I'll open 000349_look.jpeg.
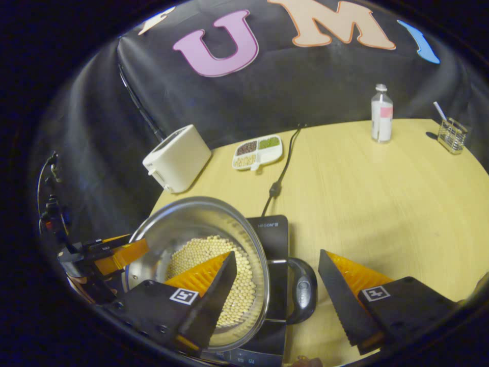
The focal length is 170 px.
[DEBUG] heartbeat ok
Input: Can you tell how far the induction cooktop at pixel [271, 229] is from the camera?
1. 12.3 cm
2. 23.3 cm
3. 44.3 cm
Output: 2.
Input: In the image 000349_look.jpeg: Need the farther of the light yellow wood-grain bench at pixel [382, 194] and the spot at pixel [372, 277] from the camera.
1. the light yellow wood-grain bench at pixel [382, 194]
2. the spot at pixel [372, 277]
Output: 1.
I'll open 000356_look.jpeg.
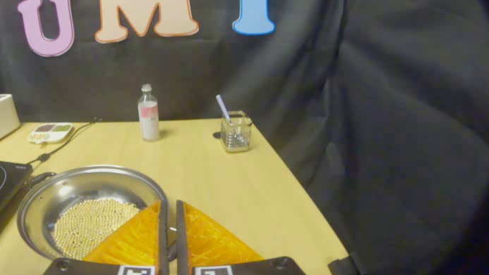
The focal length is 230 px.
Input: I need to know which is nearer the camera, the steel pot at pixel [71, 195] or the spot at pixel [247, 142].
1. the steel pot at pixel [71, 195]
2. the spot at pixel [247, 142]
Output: 1.
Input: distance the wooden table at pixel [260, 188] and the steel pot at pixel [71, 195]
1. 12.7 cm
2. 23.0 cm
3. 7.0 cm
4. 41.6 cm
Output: 4.
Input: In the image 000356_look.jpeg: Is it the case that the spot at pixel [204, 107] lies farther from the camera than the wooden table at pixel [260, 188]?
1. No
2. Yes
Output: 2.
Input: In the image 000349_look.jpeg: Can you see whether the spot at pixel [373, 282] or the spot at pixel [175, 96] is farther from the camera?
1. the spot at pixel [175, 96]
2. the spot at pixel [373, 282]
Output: 1.
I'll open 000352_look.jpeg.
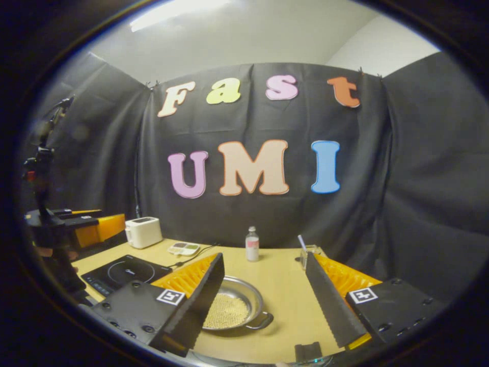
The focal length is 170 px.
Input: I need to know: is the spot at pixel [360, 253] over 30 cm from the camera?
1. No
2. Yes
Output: 2.
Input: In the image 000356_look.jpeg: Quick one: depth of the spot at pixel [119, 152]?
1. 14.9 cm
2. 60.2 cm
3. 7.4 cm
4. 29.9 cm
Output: 2.
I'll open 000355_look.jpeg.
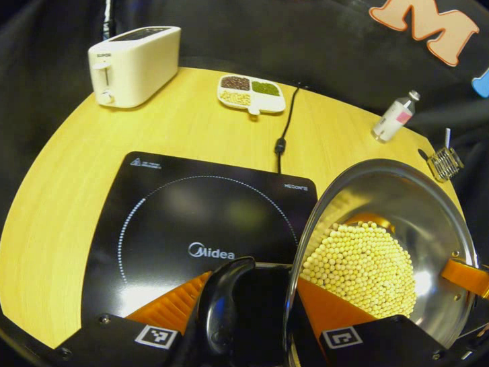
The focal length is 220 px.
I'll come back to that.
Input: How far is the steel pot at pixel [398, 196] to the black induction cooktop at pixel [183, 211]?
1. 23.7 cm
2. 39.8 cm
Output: 1.
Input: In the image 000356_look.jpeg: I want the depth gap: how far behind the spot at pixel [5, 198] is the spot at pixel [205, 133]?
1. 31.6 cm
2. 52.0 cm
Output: 2.
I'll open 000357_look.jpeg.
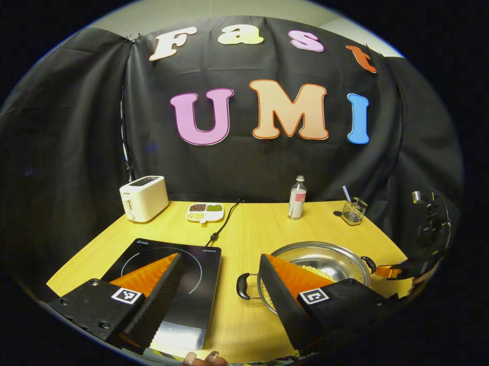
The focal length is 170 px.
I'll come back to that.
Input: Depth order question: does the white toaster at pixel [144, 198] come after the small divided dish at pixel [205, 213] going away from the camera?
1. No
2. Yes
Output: 1.
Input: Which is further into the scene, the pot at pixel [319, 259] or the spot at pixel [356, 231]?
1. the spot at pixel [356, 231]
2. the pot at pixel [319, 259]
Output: 1.
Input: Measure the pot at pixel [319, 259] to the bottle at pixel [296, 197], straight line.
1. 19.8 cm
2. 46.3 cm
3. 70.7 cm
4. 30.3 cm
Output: 4.
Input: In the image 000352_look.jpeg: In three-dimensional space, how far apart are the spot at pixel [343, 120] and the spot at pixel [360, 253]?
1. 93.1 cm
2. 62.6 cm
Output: 1.
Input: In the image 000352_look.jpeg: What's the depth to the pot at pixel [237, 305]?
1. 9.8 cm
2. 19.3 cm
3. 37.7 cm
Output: 3.
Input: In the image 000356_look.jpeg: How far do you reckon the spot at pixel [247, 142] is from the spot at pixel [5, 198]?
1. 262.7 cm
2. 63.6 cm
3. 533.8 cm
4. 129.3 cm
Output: 2.
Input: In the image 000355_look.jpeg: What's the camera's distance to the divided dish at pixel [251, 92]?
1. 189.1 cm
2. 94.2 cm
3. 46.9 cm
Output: 3.
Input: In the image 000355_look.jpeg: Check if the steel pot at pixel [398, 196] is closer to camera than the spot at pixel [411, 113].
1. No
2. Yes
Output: 2.
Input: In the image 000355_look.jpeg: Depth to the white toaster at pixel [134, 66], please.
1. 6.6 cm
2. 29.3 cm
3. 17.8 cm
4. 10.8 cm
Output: 2.
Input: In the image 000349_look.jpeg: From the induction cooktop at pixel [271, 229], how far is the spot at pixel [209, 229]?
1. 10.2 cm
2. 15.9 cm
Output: 1.
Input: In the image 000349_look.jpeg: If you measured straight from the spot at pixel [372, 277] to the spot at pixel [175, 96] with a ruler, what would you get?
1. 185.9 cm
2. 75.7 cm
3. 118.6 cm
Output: 2.
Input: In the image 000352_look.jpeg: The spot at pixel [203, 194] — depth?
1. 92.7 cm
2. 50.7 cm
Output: 1.
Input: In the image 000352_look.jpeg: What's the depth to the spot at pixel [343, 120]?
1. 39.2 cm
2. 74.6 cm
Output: 2.
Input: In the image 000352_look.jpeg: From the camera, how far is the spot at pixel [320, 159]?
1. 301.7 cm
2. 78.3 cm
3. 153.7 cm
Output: 2.
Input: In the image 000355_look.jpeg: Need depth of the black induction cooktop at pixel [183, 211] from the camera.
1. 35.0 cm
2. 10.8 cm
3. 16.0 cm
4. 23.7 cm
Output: 4.
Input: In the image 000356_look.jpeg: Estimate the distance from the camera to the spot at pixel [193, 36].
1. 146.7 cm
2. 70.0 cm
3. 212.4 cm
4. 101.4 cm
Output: 2.
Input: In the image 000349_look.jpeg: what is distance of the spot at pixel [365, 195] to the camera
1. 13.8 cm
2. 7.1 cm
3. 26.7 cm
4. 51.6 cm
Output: 3.
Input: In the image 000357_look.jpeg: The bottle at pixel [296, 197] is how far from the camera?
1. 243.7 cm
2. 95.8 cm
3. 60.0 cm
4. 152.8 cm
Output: 3.
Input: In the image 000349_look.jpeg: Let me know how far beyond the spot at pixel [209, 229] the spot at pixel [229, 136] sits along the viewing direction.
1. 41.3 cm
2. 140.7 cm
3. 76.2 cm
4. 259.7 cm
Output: 1.
